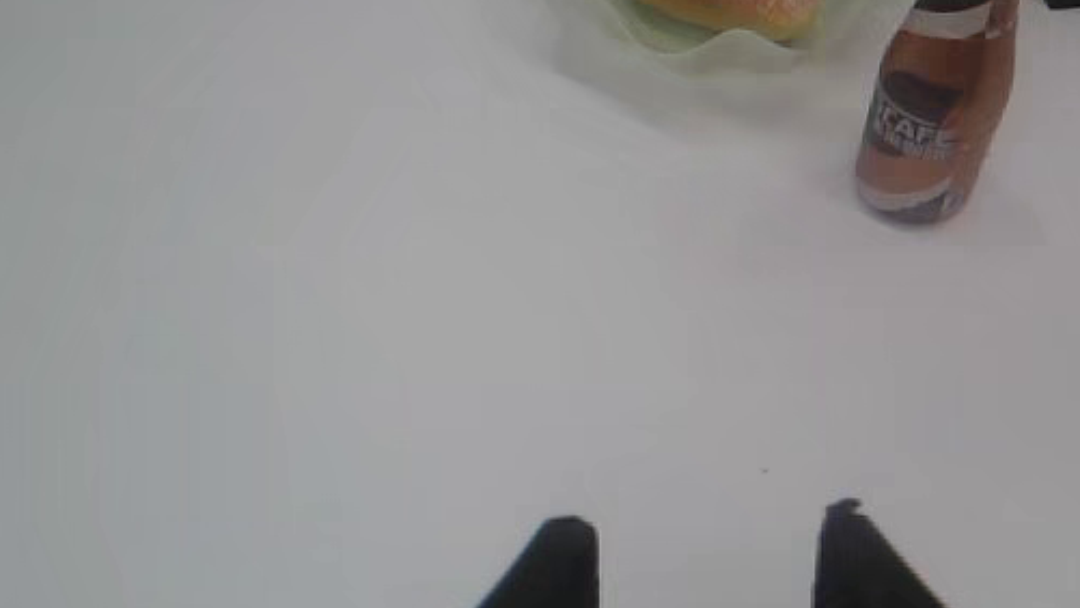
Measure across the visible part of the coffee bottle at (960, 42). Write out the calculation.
Real size ≈ 4.6 cm
Endpoints: (901, 26), (1011, 57)
Size in pixels = √((1011 - 901)² + (57 - 26)²) = 114 px
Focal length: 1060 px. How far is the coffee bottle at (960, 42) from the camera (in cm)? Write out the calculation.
Depth = focal length × real size / size in pixels = 1060 × 4.6 / 114 = 42.8 cm
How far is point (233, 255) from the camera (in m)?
0.471
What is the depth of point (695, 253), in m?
0.484
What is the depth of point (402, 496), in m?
0.409
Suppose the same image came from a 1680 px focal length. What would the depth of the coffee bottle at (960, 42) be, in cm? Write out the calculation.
Depth = focal length × real size / size in pixels = 1680 × 4.6 / 114 = 67.8 cm
